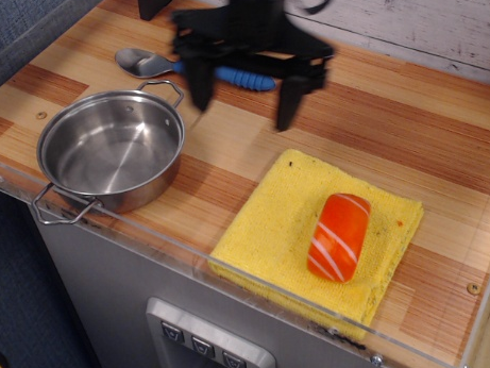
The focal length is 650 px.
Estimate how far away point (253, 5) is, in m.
0.363
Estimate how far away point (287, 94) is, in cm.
39.9
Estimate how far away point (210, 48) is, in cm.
40.3
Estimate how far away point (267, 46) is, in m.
0.381
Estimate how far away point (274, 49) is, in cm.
38.2
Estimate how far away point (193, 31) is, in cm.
40.1
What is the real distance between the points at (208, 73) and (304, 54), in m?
0.071
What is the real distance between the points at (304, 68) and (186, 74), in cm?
7.5
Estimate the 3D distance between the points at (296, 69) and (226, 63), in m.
0.046
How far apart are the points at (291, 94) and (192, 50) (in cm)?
6.6
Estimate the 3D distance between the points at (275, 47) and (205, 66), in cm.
5.1
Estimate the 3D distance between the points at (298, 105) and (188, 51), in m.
0.076
